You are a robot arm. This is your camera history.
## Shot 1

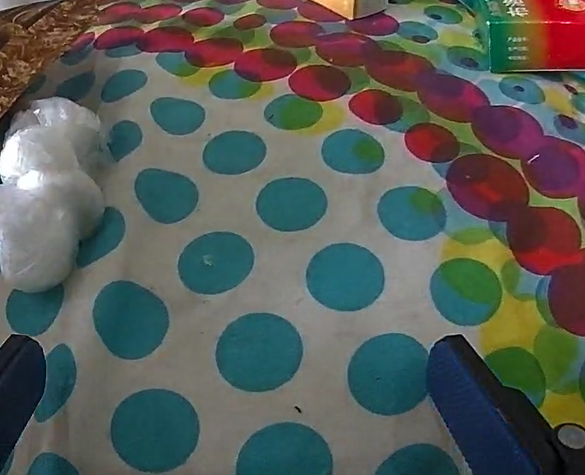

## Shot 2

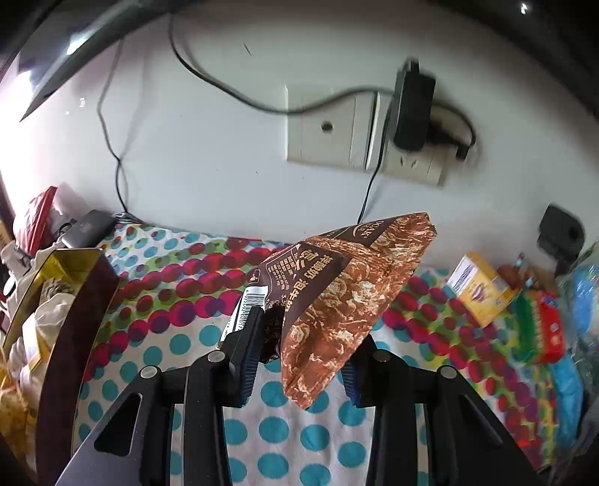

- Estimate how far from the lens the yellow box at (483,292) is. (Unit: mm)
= 207
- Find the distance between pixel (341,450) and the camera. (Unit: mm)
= 133
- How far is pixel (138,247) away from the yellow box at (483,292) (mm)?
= 486
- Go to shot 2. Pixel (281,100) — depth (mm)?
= 191
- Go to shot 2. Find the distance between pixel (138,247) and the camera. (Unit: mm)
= 301
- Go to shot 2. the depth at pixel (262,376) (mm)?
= 183
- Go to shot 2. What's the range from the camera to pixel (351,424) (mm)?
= 150
